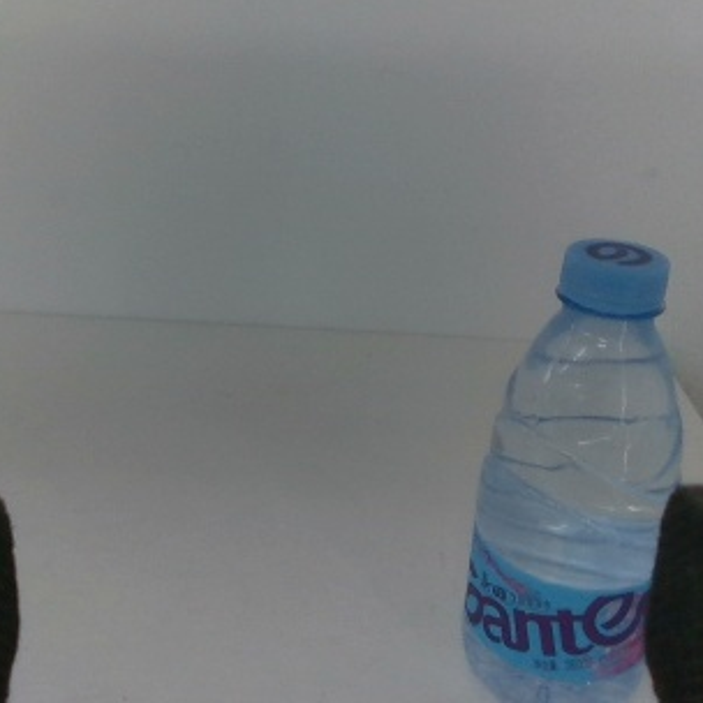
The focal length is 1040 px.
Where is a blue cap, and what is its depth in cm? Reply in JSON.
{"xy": [616, 274], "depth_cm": 31.0}
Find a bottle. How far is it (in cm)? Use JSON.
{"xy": [581, 470], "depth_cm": 32.7}
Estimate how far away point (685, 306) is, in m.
0.639
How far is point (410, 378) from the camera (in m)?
0.603
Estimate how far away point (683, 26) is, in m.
0.574
